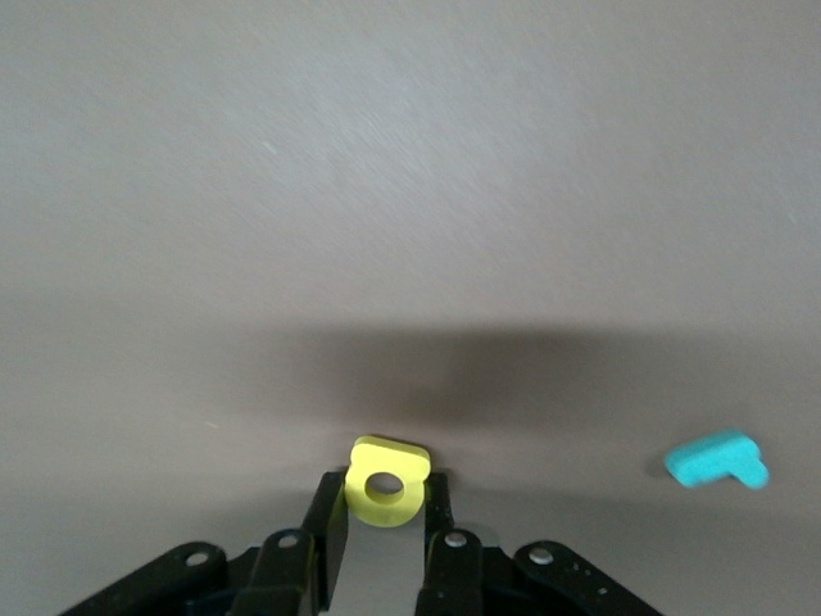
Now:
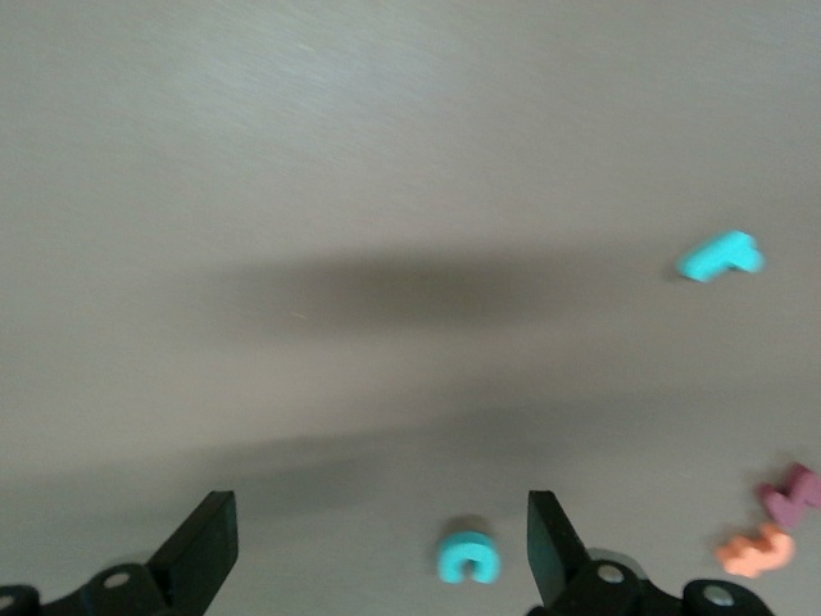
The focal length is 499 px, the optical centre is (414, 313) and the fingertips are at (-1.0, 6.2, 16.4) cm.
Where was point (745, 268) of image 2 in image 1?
[745, 482]
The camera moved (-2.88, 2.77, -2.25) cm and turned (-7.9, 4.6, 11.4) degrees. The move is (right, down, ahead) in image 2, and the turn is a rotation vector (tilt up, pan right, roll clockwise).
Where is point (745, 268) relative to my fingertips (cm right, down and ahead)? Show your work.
Same point in image 1: (745, 482)
Lens distortion: small
With the camera's turn undone = (745, 482) rotated by (7.9, -4.6, -11.4) degrees = (700, 344)
Disparity in y = 344 - 268 = 76 px
Pixels from centre = 344 - 313 = 31 px
Depth = (focal length × move down - pixels from centre × move ahead) / disparity = (499 × 2.77 - 31 × (-2.25)) / 76 = (1382.23 - (-69.75)) / 76 = 1451.98 / 76 = 19.1 cm
Right of the camera = (x - centre x) × depth / focal length = (745 - 414) × 19.1 / 499 = 12.7 cm
Down from the camera = (y - centre y) × depth / focal length = (268 - 313) × 19.1 / 499 = -1.7 cm
Offset = (right, down, depth) - fingertips = (12.7, -1.7, 19.1) - (-1.0, 6.2, 16.4) = (13.7, -7.9, 2.7) cm
Between the fingers? no
